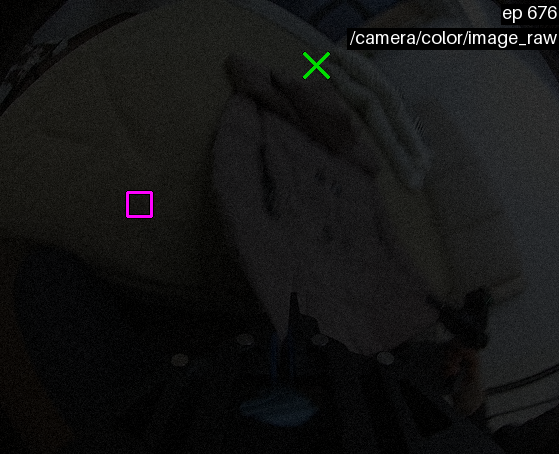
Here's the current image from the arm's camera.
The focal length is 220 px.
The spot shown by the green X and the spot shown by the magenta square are 122cm apart.
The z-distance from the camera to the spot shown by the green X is 89cm.
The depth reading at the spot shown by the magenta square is 19cm.
